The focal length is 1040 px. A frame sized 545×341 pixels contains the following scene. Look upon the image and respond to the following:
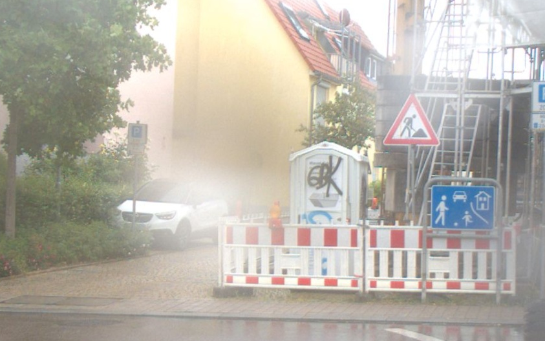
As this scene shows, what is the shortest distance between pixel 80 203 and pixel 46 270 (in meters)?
5.01

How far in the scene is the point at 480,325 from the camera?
499 inches

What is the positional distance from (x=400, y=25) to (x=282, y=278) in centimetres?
916

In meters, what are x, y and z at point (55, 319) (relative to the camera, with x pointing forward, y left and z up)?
(13.46, 2.75, -1.81)

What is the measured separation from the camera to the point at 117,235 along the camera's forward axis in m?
22.0

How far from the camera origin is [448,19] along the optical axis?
615 inches

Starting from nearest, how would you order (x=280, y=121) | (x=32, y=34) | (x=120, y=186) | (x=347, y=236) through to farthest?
(x=347, y=236)
(x=32, y=34)
(x=120, y=186)
(x=280, y=121)

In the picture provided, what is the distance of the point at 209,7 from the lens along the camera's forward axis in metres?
42.0

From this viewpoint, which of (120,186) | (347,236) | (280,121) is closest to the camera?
(347,236)

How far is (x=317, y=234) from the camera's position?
598 inches

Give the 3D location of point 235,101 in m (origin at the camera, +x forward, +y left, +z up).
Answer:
(41.62, 1.48, 2.61)

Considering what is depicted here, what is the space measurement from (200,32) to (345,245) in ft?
92.3

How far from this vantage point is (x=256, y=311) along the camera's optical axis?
1415 cm

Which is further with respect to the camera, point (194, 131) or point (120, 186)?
point (194, 131)

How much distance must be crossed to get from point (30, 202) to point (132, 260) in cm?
238

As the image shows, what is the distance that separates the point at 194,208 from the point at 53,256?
22.0ft

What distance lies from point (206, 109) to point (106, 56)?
77.5 feet

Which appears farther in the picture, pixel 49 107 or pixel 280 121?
pixel 280 121

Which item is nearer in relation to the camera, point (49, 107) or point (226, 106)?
point (49, 107)

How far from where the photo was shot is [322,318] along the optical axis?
13317 millimetres

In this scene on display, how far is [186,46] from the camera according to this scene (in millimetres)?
43621

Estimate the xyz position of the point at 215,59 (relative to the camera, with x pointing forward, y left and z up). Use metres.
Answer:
(41.95, 2.26, 4.21)

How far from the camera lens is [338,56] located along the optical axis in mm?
44733
